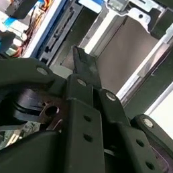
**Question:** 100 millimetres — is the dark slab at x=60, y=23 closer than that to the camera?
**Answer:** Nope.

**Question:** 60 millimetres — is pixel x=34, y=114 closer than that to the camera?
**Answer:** Nope.

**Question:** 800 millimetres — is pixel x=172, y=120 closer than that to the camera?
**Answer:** Yep.

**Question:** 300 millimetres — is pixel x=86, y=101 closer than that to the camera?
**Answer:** Yep.

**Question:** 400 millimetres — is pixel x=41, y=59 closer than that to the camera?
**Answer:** Yep.

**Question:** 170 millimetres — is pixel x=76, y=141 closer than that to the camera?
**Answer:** Yep.

